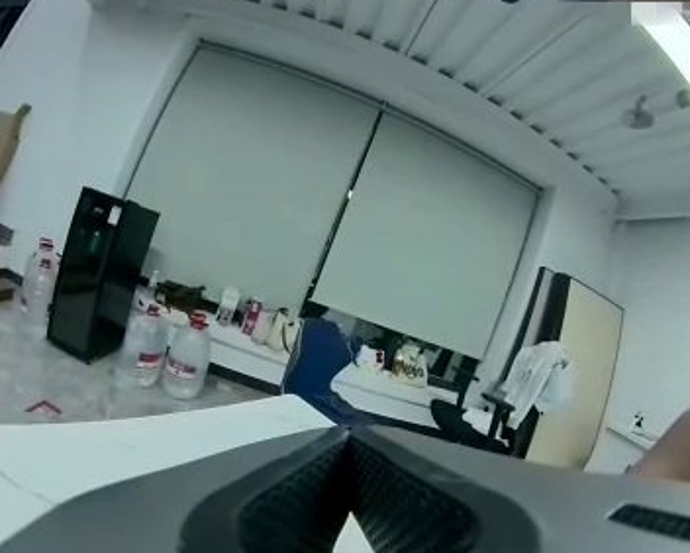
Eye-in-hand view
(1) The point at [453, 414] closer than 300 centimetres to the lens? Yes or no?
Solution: yes
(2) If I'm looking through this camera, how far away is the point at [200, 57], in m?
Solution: Approximately 2.300 metres.
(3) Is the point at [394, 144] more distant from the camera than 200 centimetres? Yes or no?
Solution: yes
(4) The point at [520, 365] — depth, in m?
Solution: Roughly 2.148 metres from the viewpoint.
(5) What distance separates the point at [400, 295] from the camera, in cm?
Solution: About 271.9 centimetres from the camera.
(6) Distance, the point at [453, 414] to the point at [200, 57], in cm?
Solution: Just about 394.4 centimetres.
